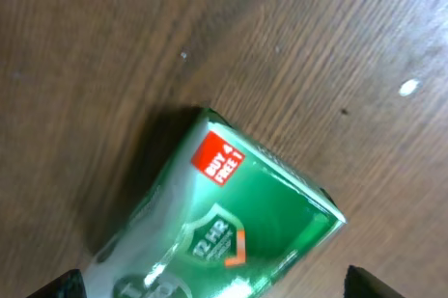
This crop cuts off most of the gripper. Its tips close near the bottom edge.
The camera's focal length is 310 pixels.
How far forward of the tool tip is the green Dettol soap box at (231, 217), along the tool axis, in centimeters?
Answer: 0.8 cm.
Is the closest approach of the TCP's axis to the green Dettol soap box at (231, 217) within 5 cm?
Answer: Yes.
